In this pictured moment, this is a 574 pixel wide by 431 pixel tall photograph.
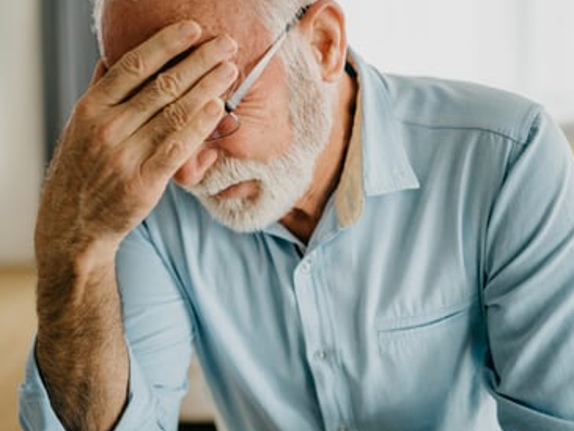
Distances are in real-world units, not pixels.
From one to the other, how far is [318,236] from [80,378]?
1.14 feet

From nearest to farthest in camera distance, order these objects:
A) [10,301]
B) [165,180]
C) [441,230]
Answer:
1. [165,180]
2. [441,230]
3. [10,301]

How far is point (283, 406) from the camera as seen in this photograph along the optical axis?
1.32 meters

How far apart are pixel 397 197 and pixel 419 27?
4934 mm

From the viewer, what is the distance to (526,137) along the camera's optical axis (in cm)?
122

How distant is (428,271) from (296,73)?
0.30 meters

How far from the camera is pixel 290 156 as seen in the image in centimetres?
120

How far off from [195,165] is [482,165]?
35 centimetres

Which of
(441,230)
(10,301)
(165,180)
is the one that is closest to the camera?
(165,180)

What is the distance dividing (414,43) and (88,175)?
17.1ft

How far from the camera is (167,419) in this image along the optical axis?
123 centimetres

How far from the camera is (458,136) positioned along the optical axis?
1.26 metres

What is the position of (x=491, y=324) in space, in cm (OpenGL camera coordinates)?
(24, -13, -119)

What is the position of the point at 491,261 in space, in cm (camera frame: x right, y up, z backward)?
(24, -6, -122)

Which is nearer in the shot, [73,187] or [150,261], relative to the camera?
[73,187]

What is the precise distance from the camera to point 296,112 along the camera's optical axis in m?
1.19

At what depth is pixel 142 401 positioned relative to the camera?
1.17 m

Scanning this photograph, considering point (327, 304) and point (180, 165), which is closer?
point (180, 165)

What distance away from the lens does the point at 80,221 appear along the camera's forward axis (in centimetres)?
105

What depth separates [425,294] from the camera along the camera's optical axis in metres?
1.26

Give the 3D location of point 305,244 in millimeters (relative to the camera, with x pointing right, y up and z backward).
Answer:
(24, -38, -1314)

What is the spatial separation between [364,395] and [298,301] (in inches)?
5.7

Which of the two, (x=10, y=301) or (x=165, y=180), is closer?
(x=165, y=180)
